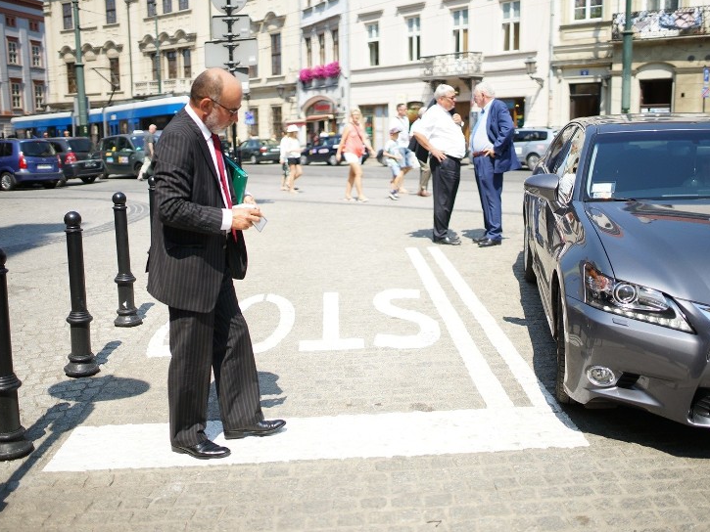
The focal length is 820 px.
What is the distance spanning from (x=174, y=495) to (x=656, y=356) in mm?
2248

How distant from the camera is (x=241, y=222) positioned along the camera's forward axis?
3755 millimetres

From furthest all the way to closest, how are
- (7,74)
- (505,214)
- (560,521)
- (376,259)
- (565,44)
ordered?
(7,74)
(565,44)
(505,214)
(376,259)
(560,521)

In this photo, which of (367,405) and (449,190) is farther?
(449,190)

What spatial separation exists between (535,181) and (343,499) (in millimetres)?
2979

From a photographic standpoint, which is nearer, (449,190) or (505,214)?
(449,190)

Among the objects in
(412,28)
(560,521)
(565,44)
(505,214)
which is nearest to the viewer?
(560,521)

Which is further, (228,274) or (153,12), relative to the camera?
(153,12)

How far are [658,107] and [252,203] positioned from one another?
3516 centimetres

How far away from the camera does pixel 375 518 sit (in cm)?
334

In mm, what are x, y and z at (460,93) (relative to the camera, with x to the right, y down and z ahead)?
(5373, -8780, 41614)

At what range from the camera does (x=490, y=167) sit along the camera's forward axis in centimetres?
1006

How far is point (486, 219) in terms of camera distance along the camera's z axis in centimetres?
1030

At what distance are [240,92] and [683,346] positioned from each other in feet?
7.62

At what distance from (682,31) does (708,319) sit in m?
34.2

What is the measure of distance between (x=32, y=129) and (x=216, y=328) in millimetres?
53731

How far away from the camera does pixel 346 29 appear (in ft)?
154

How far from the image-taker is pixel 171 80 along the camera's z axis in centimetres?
5961

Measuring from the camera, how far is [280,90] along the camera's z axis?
53.1 meters

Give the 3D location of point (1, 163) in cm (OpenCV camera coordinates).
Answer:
(-1093, -316, 2548)

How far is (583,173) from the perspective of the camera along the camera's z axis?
5.36m

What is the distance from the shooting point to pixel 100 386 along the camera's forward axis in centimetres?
529

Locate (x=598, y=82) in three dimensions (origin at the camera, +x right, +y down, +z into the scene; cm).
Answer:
(1082, -815, 3628)
